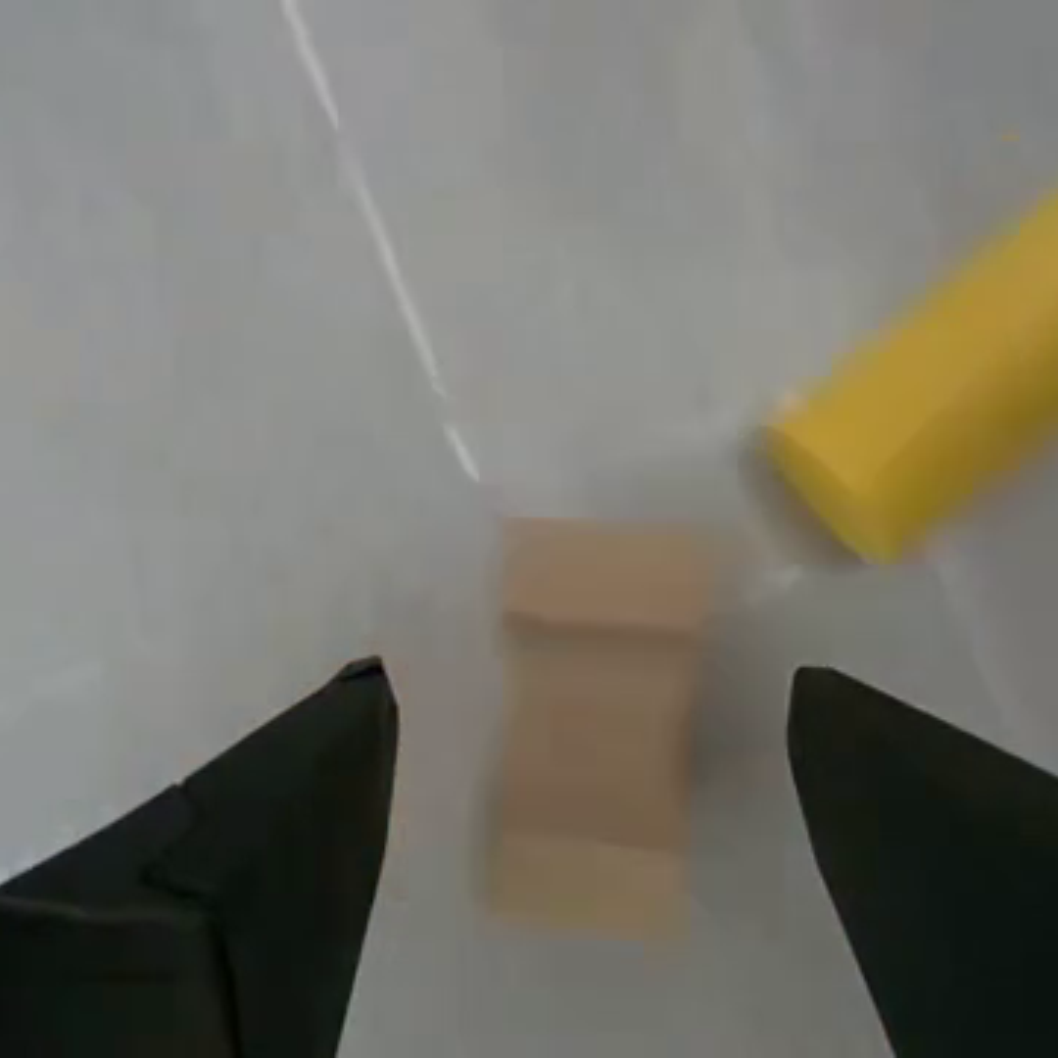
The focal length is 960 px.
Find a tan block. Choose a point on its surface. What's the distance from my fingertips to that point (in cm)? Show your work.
Where the fingertips would meet: pixel (599, 704), depth ≈ 11.0 cm
Tan block: pixel (595, 715), depth ≈ 14.6 cm
Forward = object depth - fingertip depth = 14.6 - 11.0 = 3.6 cm
Right of the fingertips ≈ 0.3 cm
Down from the fingertips ≈ 0.8 cm
Total distance = sqrt(forward^2 + right^2 + down^2) = sqrt(3.6^2 + 0.3^2 + 0.8^2) = 3.7 cm
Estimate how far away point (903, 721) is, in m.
0.090
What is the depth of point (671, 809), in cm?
14.4
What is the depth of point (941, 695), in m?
0.158
